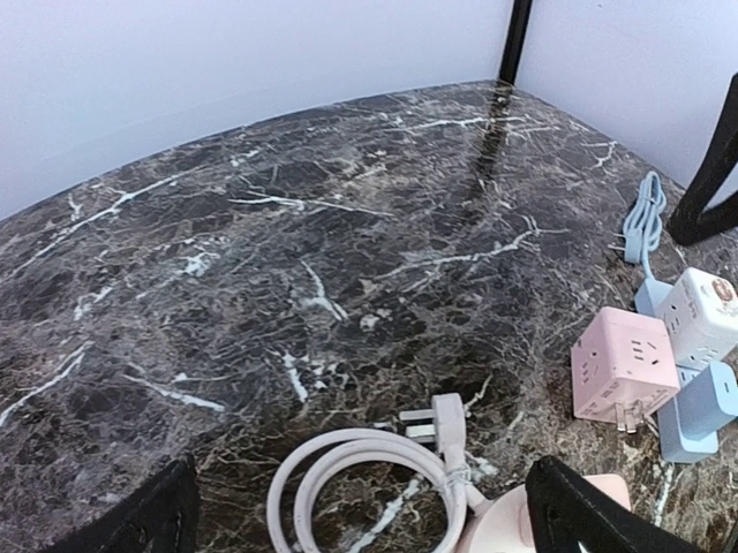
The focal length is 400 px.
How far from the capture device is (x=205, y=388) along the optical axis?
0.820 feet

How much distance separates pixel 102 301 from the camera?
294 millimetres

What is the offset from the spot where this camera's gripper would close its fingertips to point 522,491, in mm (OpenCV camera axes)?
(87, 63, 90)

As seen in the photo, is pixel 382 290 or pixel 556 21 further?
pixel 556 21

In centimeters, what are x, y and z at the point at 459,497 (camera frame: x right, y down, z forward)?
(5.4, 11.8, 18.6)

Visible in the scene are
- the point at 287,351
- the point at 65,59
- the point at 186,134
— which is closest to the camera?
the point at 287,351

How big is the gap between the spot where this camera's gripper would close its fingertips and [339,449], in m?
0.13

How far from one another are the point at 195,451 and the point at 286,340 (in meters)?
0.10

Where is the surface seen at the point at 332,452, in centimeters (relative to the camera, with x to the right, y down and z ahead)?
(-1.5, 10.0, 21.2)

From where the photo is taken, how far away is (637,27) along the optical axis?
504mm

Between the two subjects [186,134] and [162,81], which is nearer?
[162,81]

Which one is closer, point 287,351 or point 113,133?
point 287,351

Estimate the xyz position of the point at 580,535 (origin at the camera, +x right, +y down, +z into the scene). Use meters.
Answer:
(0.049, 0.057, 0.065)

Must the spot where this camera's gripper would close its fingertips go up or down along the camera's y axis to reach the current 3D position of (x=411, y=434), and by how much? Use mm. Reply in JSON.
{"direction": "down", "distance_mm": 37}

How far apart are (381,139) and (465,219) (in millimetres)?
181

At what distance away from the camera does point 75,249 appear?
1.104 ft

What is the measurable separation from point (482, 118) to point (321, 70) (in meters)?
0.27

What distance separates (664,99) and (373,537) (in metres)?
0.81

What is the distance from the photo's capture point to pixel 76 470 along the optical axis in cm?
19.6

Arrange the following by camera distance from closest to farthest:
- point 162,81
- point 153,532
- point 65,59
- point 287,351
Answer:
1. point 153,532
2. point 287,351
3. point 65,59
4. point 162,81

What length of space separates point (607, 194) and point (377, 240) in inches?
13.35

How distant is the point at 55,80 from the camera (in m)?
0.34

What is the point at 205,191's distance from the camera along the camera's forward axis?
40.4 centimetres

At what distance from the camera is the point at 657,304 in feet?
0.93

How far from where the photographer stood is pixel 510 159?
1.601 ft

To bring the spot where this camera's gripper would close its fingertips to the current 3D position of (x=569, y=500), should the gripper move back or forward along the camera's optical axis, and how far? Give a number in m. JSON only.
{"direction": "back", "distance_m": 0.021}

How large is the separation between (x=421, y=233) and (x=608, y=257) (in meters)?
0.21
